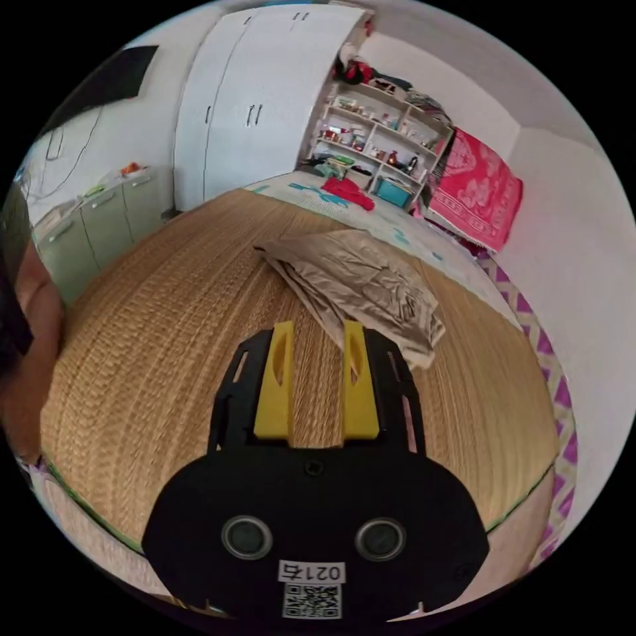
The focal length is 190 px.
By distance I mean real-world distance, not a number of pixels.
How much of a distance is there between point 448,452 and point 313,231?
2.337ft

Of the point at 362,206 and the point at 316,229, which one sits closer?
the point at 316,229

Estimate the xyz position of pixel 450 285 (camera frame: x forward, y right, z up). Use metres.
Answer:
(0.725, 0.583, 0.178)

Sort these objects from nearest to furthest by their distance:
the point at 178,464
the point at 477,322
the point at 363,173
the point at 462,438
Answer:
the point at 178,464
the point at 462,438
the point at 477,322
the point at 363,173

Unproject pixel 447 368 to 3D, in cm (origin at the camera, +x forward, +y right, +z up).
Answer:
(39.9, 31.3, -10.6)

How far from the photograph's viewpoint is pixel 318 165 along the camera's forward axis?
4.294 feet

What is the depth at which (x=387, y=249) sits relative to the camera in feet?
2.361

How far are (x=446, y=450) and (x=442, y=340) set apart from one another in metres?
0.292

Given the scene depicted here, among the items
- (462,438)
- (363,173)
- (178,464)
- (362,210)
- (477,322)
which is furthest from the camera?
(363,173)

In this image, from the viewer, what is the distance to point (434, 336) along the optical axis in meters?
0.449

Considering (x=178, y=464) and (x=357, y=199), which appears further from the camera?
(x=357, y=199)

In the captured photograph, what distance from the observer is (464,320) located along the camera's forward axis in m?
0.579

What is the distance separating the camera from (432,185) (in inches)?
47.42

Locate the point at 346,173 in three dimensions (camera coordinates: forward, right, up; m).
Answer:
(1.475, 0.247, 1.460)

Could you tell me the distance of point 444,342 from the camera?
17.99 inches

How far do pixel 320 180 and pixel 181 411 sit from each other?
1.598 meters

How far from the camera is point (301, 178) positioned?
1092 millimetres

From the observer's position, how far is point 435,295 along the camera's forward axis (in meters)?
0.604

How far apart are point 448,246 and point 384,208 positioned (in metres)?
0.598

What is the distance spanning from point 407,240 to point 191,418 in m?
1.108

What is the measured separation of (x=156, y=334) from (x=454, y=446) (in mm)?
574

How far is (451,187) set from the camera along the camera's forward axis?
1.094 metres
